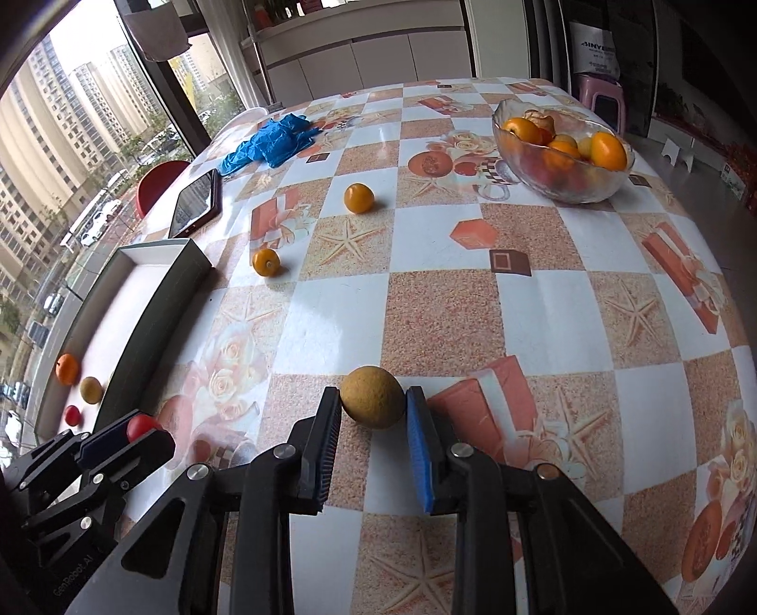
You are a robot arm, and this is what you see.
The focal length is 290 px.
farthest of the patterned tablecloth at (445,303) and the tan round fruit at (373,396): patterned tablecloth
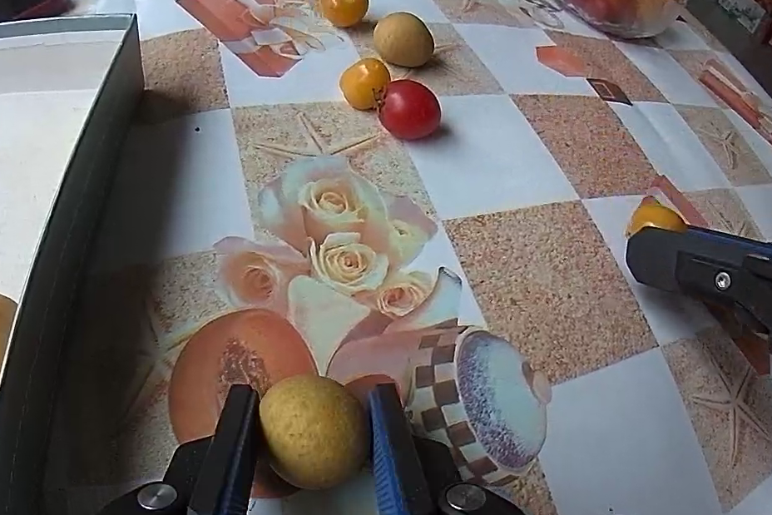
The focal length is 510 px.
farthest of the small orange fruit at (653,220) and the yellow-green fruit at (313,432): small orange fruit
